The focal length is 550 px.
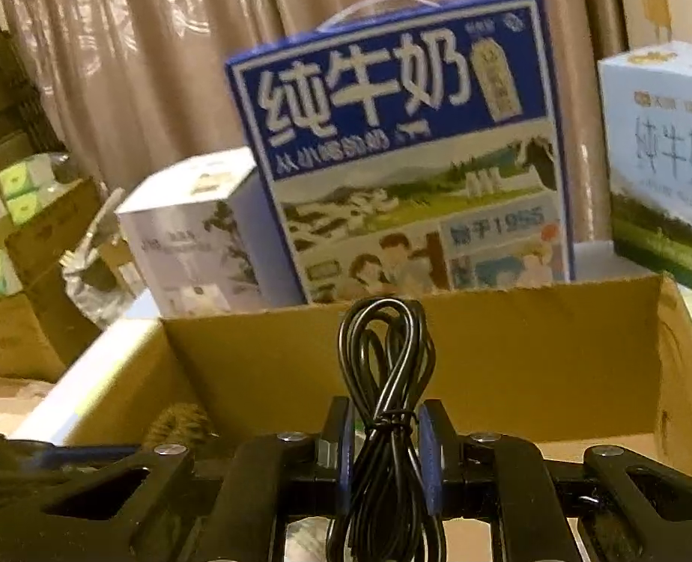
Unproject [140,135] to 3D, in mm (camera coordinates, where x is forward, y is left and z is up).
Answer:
(1632, 646, 452)

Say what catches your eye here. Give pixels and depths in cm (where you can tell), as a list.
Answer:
- coiled black cable [383,359]
- box [538,350]: 31.7 cm

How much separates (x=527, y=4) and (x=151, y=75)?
4.722 ft

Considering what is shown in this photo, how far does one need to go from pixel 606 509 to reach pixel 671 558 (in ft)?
0.061

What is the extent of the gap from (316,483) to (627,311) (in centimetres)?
25.6

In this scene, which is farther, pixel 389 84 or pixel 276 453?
pixel 389 84

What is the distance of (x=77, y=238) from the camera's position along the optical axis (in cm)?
125.7

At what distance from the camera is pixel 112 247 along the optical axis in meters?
1.118

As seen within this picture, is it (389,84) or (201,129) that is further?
(201,129)

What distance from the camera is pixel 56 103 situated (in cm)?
170.6

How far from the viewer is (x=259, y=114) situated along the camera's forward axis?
1.227ft

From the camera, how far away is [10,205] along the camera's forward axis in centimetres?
134.0

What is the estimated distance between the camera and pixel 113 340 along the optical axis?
652 millimetres

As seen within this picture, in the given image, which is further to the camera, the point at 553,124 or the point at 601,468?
the point at 553,124

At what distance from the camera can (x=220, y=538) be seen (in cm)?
6.5

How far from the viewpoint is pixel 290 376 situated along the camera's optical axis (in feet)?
1.235

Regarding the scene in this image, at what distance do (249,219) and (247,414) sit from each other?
154 millimetres

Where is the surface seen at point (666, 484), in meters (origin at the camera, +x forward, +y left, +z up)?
(0.073, -0.050, -0.032)
